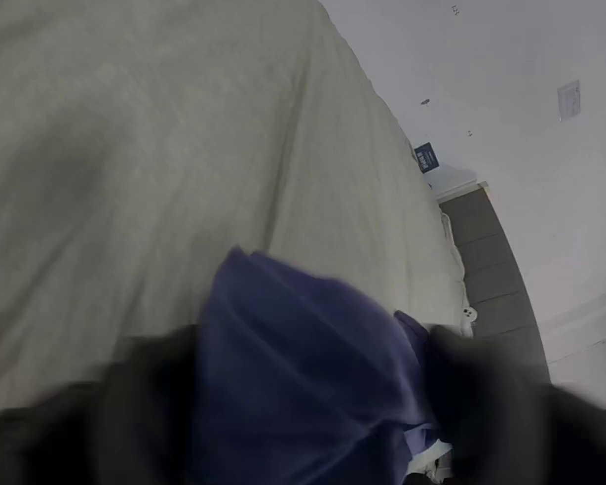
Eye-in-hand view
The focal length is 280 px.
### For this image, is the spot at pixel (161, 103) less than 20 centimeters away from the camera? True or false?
True.

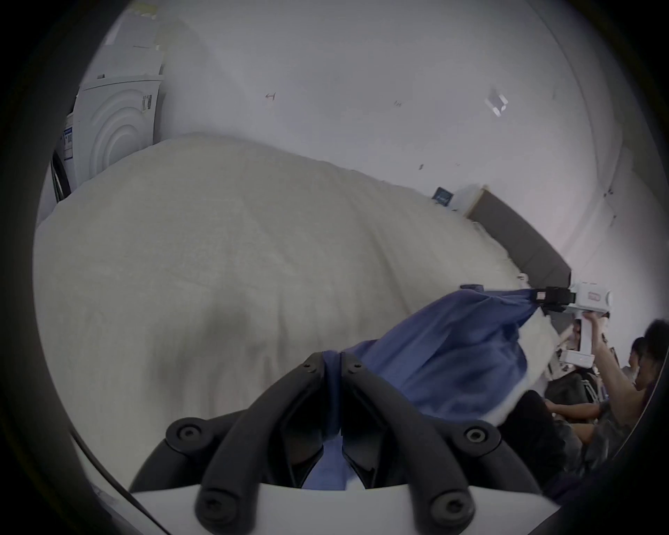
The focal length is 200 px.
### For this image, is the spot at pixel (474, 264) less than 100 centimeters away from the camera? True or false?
True.

